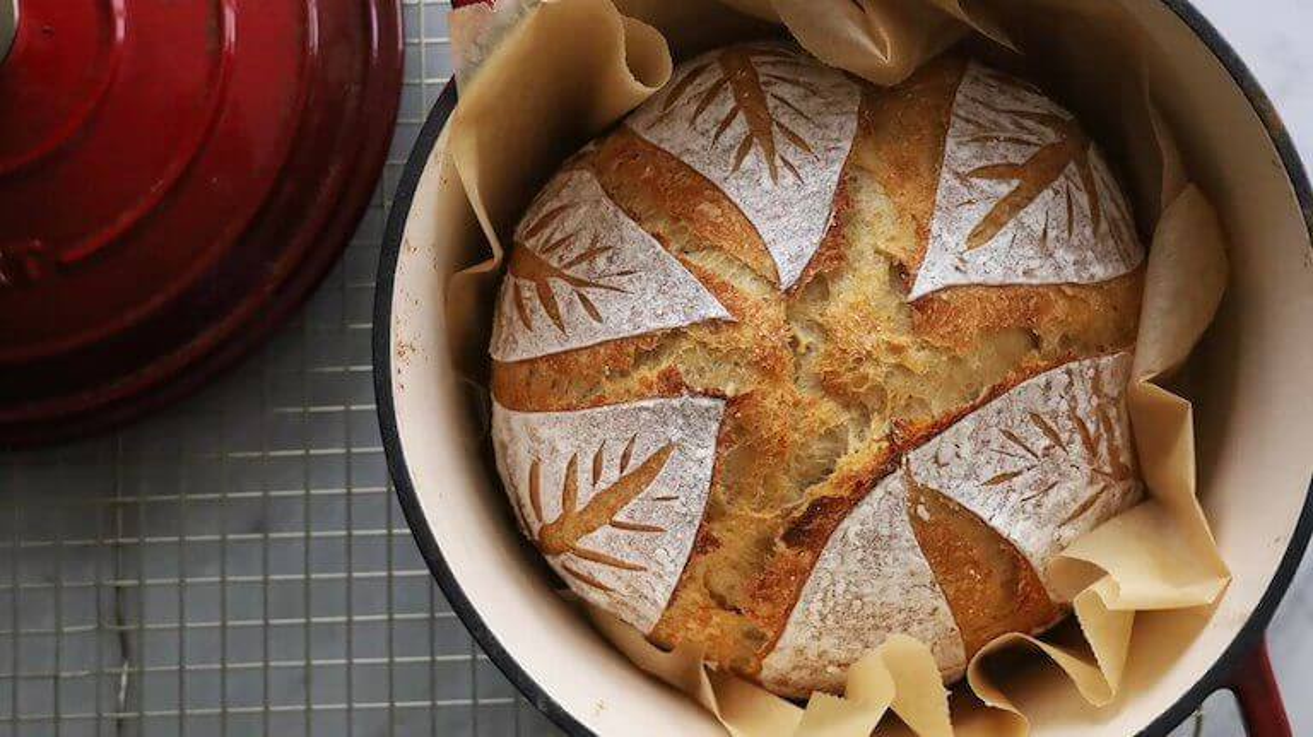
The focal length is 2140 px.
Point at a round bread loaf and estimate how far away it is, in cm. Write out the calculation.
Position in the image: (819, 359)
Edges: (506, 488), (1132, 231)
Apparent size = √((1132 − 506)² + (488 − 231)²) = 677 px
Physical size ≈ 20.5 cm
Depth = focal length × physical size / apparent size = 2140 × 20.5 / 677 = 64.8 cm
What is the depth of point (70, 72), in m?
0.67
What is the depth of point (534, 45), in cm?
63.7
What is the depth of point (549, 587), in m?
0.70
